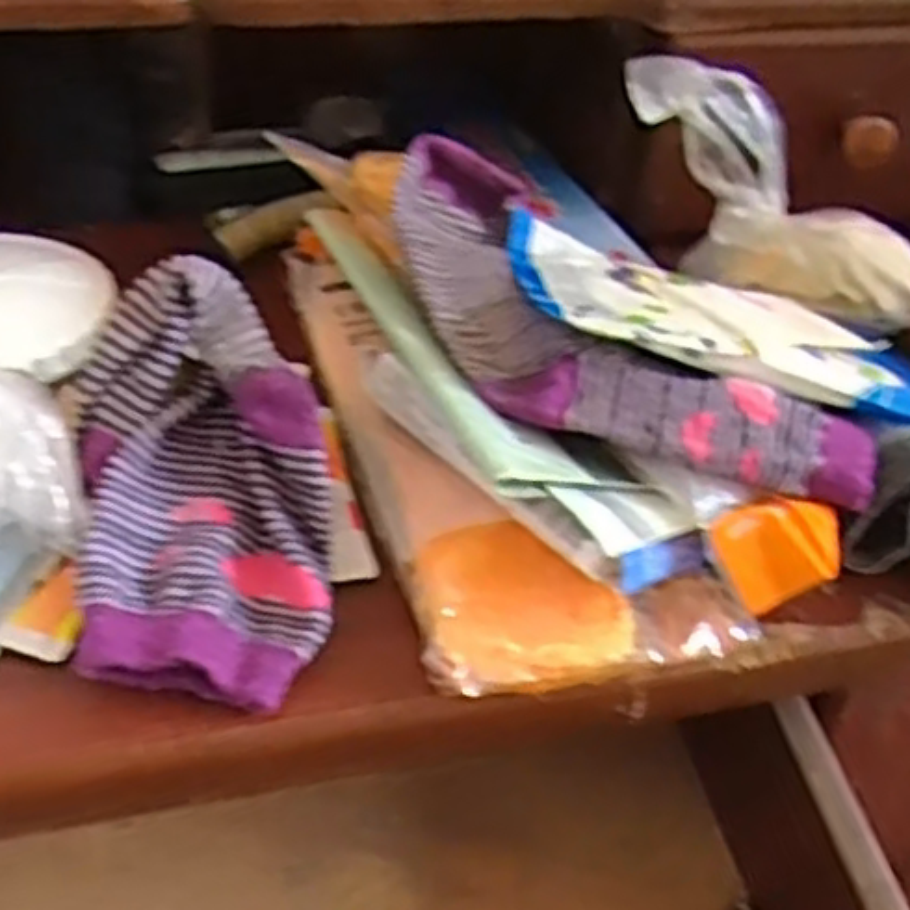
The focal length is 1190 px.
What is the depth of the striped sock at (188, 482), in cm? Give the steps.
Edge pixels: (203, 257), (203, 699)
Actual span ≈ 13.6 cm
Apparent span = 699 − 257 = 442 px
Depth = focal length × actual span ÷ apparent span = 1190 × 13.6 ÷ 442 = 36.6 cm
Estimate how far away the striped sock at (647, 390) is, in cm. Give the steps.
Edge pixels: (398, 178), (859, 512)
Actual span ≈ 20.6 cm
Apparent span = √((859 − 398)² + (512 − 178)²) = 569 px
Depth = focal length × actual span ÷ apparent span = 1190 × 20.6 ÷ 569 = 43.1 cm
